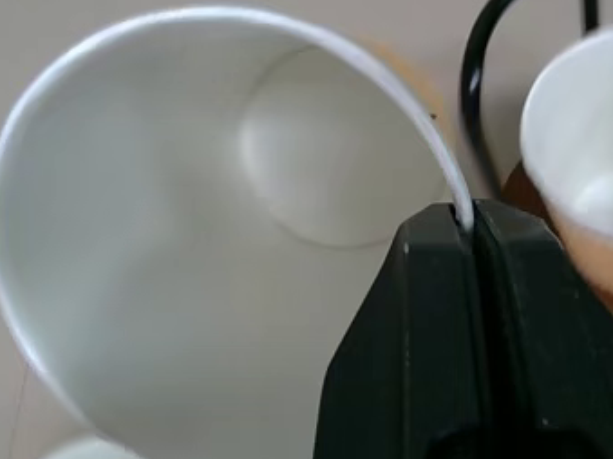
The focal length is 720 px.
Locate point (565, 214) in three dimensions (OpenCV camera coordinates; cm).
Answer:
(8.1, -0.5, 21.7)

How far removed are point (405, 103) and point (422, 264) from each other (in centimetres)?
2.3

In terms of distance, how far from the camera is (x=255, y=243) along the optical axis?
172 mm

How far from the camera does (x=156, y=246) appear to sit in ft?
0.487

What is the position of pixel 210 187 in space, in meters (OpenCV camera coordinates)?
(-0.021, -0.010, 0.165)

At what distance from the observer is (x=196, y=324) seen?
14.5 centimetres

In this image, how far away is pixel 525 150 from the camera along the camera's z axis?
217 millimetres

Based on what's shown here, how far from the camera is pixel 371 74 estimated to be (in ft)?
0.289

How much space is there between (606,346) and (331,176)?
0.110m

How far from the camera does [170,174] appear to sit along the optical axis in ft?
0.495

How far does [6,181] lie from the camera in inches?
4.23

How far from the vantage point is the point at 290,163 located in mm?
171

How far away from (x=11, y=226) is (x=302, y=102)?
2.86 inches

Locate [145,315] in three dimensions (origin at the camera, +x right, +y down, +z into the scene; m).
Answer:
(-0.029, 0.016, 0.137)

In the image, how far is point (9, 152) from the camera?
10.5 cm
